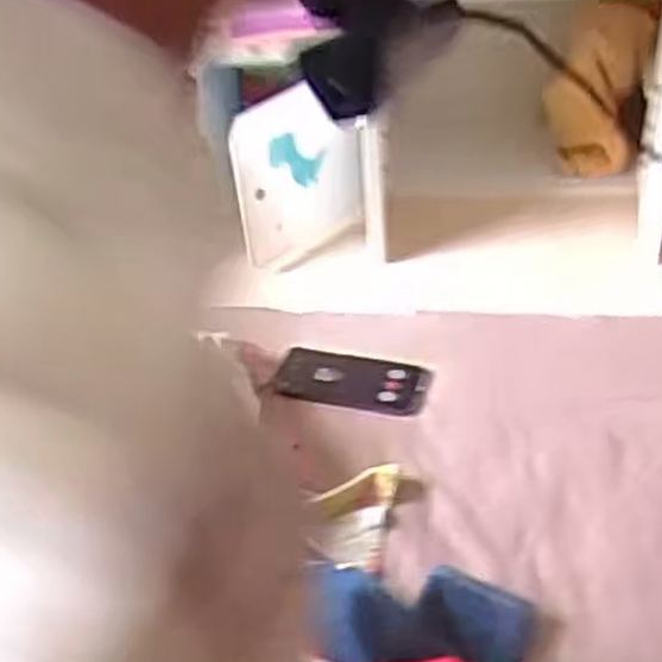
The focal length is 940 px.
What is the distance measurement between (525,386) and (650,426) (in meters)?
0.129

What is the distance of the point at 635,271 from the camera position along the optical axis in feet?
6.090

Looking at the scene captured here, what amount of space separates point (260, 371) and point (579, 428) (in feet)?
1.102

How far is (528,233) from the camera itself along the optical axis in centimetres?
184.6

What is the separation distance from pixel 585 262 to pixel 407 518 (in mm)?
1115

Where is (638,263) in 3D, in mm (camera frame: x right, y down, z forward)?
(593, -125, 1854)

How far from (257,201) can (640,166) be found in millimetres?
721

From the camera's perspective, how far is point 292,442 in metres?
0.931

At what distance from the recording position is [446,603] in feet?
2.514

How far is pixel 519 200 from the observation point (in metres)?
1.834

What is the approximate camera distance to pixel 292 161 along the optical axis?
1785mm

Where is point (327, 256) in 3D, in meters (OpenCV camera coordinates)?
(-0.007, -0.150, 2.011)

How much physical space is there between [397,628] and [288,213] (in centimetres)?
129.9

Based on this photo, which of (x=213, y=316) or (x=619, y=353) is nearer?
(x=619, y=353)

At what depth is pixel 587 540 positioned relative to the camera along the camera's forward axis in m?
0.823

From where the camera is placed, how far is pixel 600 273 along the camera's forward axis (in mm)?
1860

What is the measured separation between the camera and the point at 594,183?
181.8 centimetres

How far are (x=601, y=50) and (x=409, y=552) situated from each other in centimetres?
124.5

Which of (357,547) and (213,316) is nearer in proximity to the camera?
(357,547)

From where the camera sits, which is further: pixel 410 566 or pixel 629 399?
pixel 629 399

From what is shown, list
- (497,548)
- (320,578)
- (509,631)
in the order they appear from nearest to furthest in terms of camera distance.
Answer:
1. (320,578)
2. (509,631)
3. (497,548)

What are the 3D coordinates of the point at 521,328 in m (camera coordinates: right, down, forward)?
(0.206, 0.000, 1.033)

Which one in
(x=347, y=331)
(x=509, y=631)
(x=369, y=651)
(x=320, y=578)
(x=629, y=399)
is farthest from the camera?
(x=347, y=331)
